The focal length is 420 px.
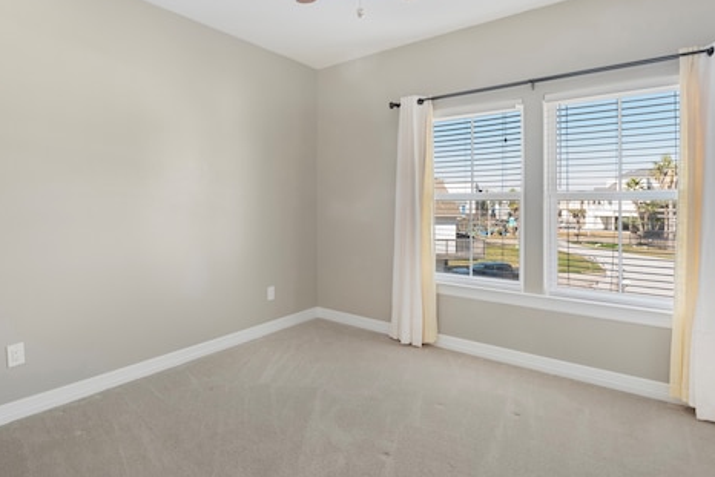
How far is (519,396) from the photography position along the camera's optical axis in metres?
2.88

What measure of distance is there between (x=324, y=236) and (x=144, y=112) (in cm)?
218

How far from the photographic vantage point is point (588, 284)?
126 inches

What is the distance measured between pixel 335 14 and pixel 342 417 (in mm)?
2840

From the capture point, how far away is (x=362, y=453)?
7.15ft

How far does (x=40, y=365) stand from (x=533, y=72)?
12.8ft

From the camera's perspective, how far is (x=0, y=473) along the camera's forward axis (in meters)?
1.88

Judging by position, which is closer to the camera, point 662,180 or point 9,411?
point 9,411

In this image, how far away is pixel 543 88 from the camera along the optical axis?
318cm

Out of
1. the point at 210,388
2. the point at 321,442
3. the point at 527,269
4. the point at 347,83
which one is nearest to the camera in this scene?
the point at 321,442

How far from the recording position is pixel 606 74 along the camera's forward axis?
295 centimetres

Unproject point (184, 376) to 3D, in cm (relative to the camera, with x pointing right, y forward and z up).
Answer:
(-126, 299, -99)

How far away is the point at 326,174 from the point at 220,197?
128cm

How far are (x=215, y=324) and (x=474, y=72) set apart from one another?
3.02 metres

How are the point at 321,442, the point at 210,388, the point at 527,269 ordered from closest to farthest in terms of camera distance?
the point at 321,442
the point at 210,388
the point at 527,269

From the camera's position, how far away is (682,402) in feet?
9.24

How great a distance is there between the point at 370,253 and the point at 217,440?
2.33 metres

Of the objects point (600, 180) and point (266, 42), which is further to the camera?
point (266, 42)

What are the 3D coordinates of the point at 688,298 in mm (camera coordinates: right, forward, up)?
(1976, 2723, -350)

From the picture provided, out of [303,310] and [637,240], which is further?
[303,310]

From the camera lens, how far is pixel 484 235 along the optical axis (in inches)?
143

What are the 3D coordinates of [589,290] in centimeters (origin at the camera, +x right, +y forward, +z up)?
(166, 320, -37)

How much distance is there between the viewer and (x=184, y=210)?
322cm
